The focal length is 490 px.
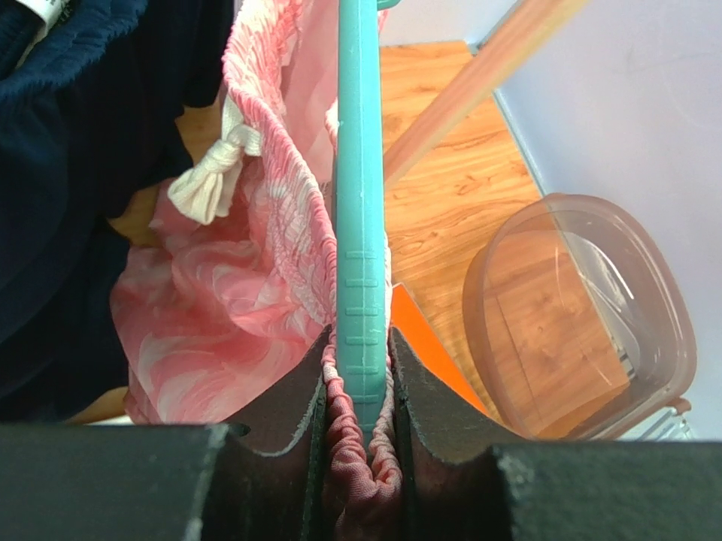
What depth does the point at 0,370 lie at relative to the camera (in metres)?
0.280

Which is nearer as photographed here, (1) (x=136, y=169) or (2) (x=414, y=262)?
(1) (x=136, y=169)

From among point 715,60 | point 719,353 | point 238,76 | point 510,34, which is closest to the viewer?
point 238,76

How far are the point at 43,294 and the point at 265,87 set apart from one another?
22.2 cm

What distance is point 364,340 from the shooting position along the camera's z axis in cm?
11.0

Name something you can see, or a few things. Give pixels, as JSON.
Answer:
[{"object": "hanger", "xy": [362, 225]}]

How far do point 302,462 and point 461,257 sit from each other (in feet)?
2.361

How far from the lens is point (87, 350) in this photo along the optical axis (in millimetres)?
477

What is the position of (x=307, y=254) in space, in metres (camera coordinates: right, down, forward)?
(-0.018, -0.005, 0.165)

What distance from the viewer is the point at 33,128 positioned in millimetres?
200

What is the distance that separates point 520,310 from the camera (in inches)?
30.88

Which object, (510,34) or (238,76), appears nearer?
(238,76)

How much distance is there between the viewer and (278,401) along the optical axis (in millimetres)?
89

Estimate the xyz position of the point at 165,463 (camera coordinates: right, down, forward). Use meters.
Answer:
(-0.013, 0.013, 0.033)

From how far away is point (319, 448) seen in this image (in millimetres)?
89

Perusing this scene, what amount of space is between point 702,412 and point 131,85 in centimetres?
95.7

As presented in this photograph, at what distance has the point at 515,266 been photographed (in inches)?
31.87

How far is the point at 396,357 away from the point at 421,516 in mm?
54
